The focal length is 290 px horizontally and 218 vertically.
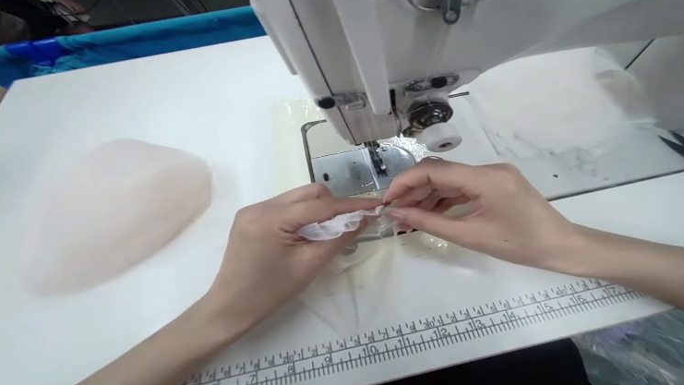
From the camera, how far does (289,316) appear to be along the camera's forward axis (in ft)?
0.776

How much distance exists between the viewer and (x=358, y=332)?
0.716 ft

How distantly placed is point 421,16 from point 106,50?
675 mm

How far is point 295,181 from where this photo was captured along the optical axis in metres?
0.296

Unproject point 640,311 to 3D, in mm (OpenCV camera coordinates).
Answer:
(206, 111, 176)

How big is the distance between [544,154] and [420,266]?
17.7 centimetres

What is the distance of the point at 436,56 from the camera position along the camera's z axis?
116 millimetres

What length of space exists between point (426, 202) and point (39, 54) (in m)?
0.699

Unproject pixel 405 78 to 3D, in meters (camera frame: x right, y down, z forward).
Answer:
(0.029, -0.070, 0.129)

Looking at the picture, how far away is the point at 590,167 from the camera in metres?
0.231

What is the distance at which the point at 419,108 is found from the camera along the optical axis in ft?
0.488

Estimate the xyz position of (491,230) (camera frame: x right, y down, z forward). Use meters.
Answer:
(0.086, 0.029, 0.158)

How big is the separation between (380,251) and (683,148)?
30.9 centimetres

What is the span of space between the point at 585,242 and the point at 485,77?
0.837ft

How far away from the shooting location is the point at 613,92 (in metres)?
0.248

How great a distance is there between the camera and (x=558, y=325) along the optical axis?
18.5 centimetres

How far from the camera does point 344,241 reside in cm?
19.5
